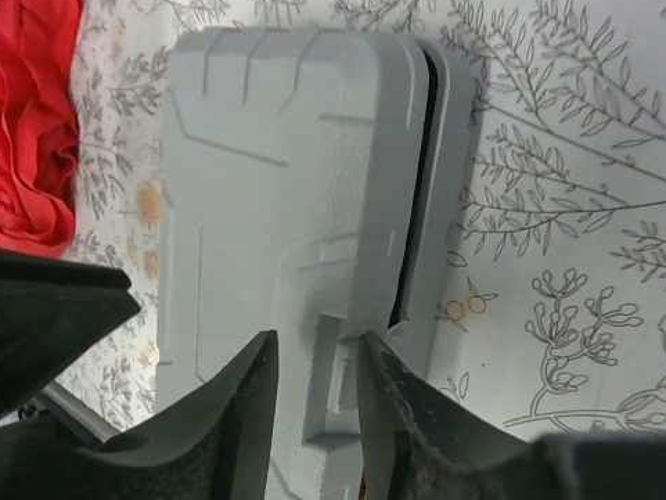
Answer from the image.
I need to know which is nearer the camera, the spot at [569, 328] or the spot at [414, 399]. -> The spot at [414, 399]
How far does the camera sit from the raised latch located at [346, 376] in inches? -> 6.4 inches
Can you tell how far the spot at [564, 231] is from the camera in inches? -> 6.2 inches
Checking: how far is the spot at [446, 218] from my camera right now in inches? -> 6.9 inches
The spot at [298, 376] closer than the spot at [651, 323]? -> Nope
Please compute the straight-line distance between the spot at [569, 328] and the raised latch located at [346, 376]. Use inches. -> 2.6 inches
